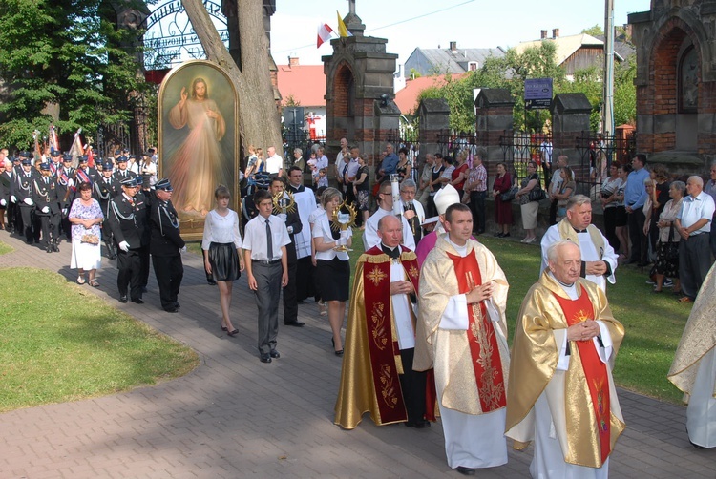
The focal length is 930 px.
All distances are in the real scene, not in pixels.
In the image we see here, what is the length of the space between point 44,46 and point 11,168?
25.6 ft

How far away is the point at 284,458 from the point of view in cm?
709

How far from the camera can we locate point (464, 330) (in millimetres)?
6652

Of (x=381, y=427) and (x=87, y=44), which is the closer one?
(x=381, y=427)

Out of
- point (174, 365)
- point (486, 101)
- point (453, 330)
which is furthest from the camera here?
point (486, 101)

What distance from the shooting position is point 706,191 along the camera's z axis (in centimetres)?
1281

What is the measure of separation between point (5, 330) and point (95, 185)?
747 centimetres

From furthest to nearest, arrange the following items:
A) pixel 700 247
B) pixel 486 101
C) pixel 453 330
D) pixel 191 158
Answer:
pixel 486 101
pixel 191 158
pixel 700 247
pixel 453 330

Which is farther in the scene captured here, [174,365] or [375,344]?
[174,365]

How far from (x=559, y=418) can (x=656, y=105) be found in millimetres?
11675

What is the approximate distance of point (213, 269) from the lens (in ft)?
37.2

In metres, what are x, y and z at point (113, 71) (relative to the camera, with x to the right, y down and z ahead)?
(-7.82, -5.38, 29.64)

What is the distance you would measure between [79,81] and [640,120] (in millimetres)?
19936

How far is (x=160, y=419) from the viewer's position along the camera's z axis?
8.17 meters

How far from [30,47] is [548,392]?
27063mm

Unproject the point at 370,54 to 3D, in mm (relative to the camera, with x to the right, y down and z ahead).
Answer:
(330, -4727, 23750)

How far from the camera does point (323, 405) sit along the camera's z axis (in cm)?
848

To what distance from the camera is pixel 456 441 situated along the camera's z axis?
6738 millimetres

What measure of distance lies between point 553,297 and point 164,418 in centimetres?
391

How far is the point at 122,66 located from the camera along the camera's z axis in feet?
99.7

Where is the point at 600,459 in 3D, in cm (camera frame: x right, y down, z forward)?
(153, 139, 584)

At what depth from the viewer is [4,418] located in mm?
8242

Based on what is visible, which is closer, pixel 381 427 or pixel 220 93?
pixel 381 427
